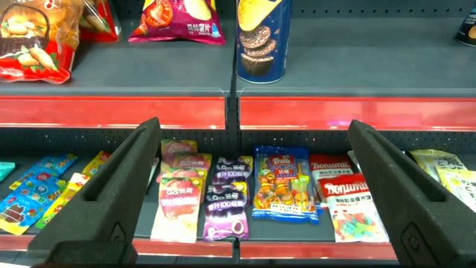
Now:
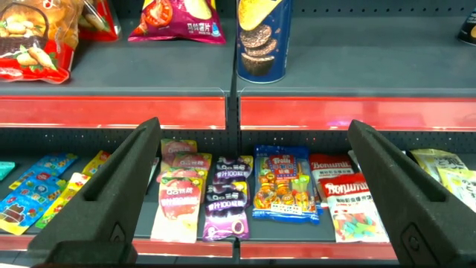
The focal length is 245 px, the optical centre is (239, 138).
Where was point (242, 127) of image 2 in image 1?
[241, 127]
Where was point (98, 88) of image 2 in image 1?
[99, 89]
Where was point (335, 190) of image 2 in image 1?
[335, 191]
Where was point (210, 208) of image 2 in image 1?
[210, 208]
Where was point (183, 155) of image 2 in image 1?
[183, 155]
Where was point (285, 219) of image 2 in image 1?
[285, 219]
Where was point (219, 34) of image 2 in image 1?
[218, 35]
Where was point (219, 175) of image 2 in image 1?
[218, 175]
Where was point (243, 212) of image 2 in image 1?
[243, 212]
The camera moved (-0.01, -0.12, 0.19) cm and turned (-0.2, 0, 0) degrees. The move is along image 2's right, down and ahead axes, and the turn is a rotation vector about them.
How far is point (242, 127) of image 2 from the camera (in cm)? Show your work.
Match in image 1: (241, 127)
Lens distortion: small
With the camera's turn undone = (241, 127) rotated by (0.2, 0, 0) degrees = (241, 126)
Parallax in x = 241 - 242 = -1 px, too small to triangulate
Depth by eye ~ 30.4 cm
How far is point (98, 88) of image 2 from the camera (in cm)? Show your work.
Match in image 1: (99, 89)
Lens distortion: small
With the camera's turn undone = (99, 89) rotated by (0.2, 0, 0) degrees = (99, 88)
Parallax in x = 99 - 98 = 1 px, too small to triangulate
Depth by eye ~ 30.9 cm
